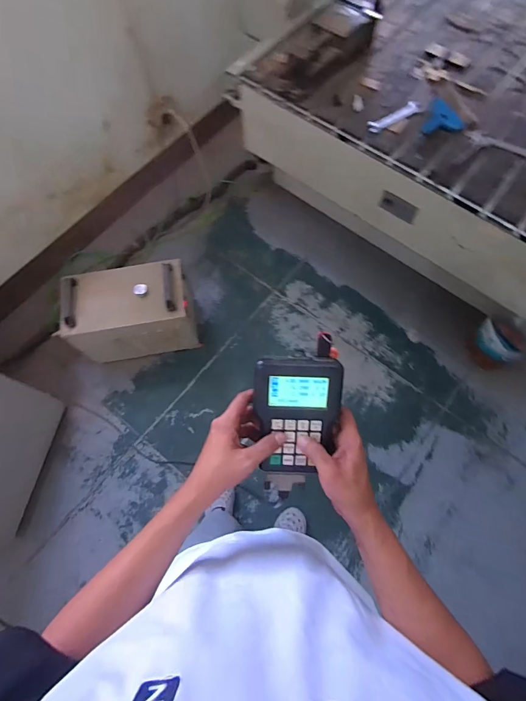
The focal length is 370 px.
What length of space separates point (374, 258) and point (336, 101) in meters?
0.80

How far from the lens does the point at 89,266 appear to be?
191.3 cm

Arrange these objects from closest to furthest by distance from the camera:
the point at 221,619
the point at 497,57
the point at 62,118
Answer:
1. the point at 221,619
2. the point at 497,57
3. the point at 62,118

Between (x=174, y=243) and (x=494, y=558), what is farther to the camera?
(x=174, y=243)

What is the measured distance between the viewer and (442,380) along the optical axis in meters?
1.59

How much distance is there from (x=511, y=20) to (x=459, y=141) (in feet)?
2.30

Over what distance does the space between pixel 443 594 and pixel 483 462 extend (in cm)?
51.8

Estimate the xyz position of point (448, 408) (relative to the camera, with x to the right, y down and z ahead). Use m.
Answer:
(0.790, 0.247, 1.561)

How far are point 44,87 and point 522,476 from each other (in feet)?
7.67

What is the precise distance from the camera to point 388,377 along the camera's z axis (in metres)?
1.62

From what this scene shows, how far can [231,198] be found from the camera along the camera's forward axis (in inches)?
76.10

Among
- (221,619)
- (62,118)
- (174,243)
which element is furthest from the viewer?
(174,243)

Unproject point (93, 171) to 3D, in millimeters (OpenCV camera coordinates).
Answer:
(-761, -802, 1649)

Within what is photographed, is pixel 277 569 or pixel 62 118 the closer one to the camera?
pixel 277 569

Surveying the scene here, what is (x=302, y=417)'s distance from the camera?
1.488 ft

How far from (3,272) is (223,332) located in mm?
1016

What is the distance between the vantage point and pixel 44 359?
1637 mm

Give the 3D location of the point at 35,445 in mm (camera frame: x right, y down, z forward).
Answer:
(-855, 357, 1379)

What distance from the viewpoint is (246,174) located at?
191.8 cm

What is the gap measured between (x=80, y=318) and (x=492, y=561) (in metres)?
1.88

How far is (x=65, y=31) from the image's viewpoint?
1261 mm

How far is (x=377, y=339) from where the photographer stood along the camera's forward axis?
1667mm

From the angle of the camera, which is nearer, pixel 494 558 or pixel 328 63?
pixel 328 63
